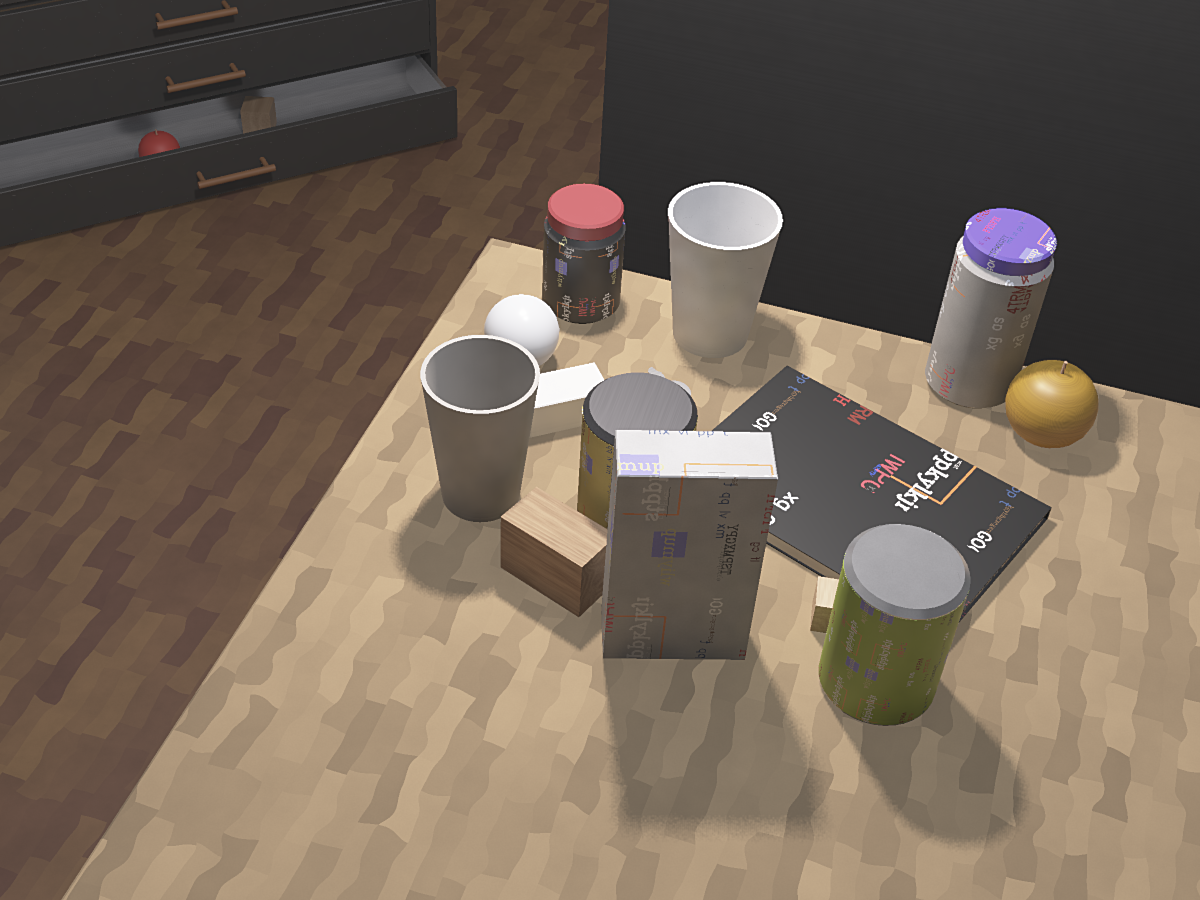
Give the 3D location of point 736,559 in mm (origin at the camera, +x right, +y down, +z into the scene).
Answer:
(81, 65, 922)

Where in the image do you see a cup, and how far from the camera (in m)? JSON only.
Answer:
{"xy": [718, 273], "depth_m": 1.133}

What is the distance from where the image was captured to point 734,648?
3.218ft

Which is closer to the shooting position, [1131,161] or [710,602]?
[710,602]

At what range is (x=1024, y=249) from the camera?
3.556ft

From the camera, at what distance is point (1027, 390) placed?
1116mm

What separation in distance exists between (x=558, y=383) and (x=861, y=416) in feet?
0.735

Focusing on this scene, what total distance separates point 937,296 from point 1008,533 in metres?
0.597

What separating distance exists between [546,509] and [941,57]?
687mm

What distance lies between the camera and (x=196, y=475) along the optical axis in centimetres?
201.7

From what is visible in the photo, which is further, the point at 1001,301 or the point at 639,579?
the point at 1001,301

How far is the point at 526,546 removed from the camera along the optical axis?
100.2cm

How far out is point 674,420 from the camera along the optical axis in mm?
986

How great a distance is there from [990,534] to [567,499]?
0.291 m

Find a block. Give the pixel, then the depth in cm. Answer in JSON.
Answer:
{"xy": [554, 550], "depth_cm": 98.4}

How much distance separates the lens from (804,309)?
66.22 inches

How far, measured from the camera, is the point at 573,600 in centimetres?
100.2

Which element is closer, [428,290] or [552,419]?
[552,419]

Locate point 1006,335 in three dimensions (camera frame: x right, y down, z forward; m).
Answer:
(0.292, -0.082, 1.118)
